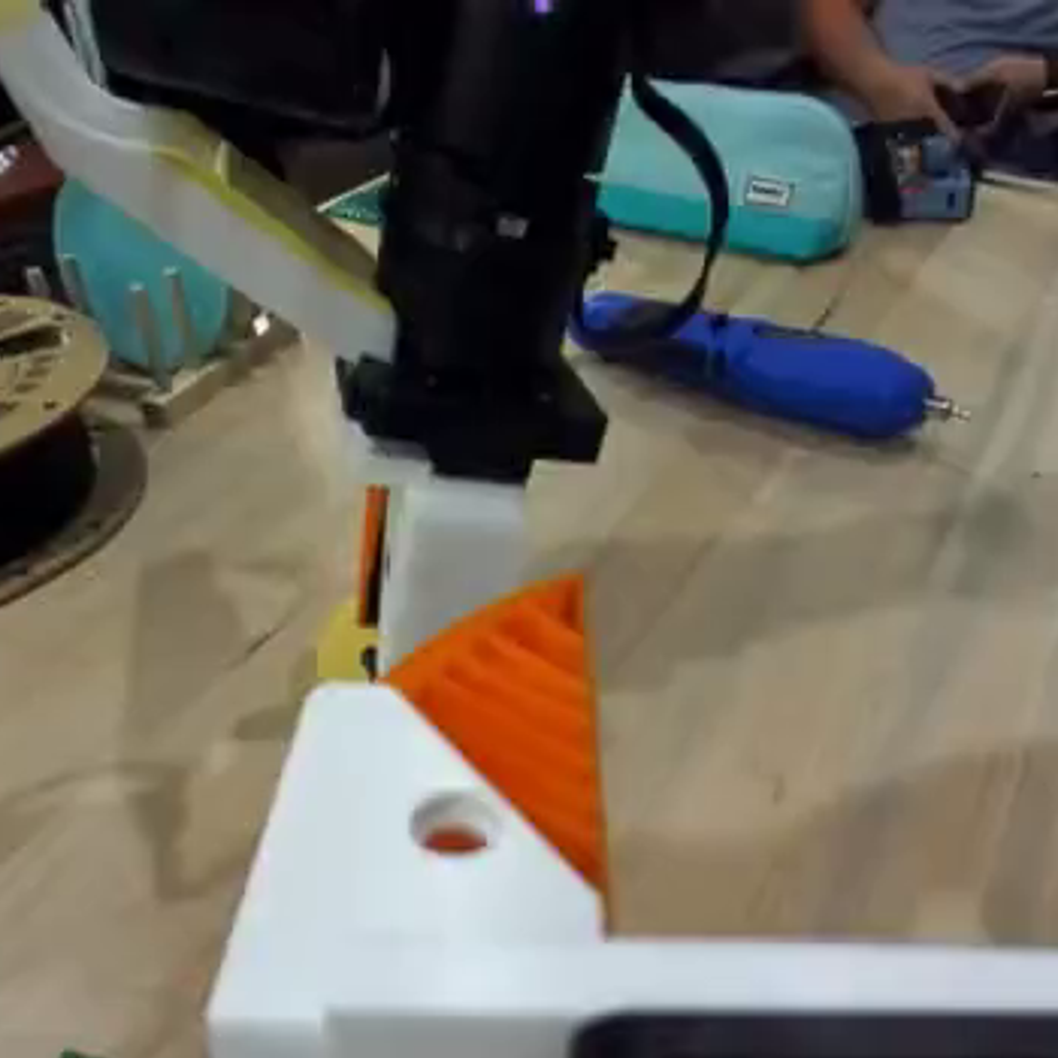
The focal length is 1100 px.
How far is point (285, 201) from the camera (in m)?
0.281
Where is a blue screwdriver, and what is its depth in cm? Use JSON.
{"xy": [820, 379], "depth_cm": 55.0}
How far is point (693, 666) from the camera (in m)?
0.429
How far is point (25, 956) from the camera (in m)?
0.328
